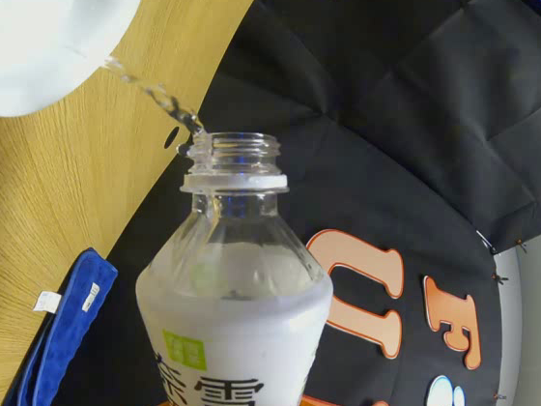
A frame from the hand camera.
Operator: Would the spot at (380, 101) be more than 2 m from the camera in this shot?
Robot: No.
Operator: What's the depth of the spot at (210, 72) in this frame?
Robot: Approx. 0.588 m.
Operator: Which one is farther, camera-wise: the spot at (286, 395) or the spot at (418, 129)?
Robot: The spot at (418, 129).
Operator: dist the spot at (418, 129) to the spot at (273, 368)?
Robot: Approx. 0.928 m.
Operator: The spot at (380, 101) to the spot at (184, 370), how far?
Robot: Approx. 0.895 m.
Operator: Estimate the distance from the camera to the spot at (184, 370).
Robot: Approx. 0.065 m.
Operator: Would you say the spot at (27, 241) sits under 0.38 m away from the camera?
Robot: Yes.
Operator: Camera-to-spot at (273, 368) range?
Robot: Approx. 0.067 m.
